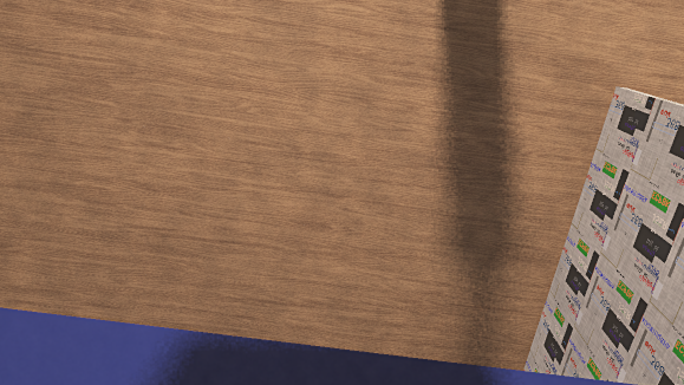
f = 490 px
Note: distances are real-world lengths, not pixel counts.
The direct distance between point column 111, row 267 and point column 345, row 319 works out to 50.1 centimeters.
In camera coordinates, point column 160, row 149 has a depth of 94.7 centimeters.
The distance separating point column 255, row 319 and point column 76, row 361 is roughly 101.3 centimeters.
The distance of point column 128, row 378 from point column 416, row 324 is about 102.3 centimeters.
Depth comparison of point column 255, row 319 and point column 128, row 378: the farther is point column 255, row 319.
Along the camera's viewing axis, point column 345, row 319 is 106.8 centimeters out.
